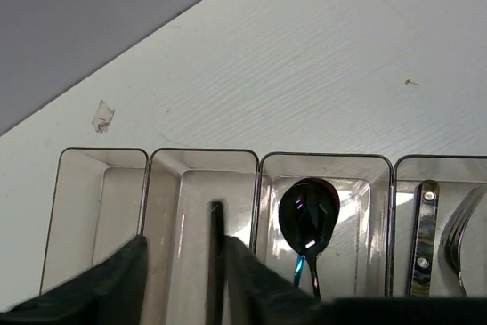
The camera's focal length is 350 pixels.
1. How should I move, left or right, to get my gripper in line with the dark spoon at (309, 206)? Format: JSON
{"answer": "right"}
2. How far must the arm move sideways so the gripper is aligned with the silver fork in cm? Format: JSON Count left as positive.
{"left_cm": -17.8}
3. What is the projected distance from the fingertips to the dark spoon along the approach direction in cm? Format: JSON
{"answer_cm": 7.3}
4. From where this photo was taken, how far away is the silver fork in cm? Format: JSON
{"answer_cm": 23.6}
